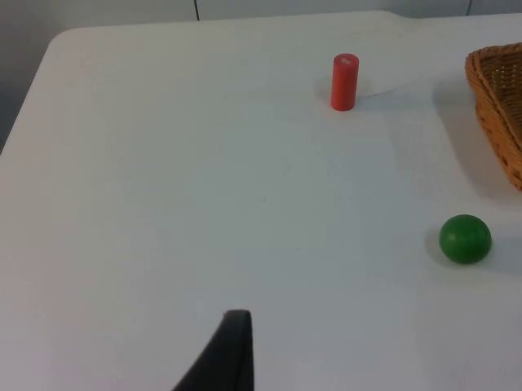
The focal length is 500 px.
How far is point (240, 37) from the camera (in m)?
0.724
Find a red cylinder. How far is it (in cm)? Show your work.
Pixel: (344, 81)
Edges: (341, 111), (347, 52)
Apparent size = sqrt((347 - 341)**2 + (111 - 52)**2) = 59 px
Physical size ~ 6.8 cm
Distance = focal length * physical size / apparent size = 500 * 6.8 / 59 = 57.6 cm
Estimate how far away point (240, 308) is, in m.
0.436
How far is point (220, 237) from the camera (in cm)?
48.7
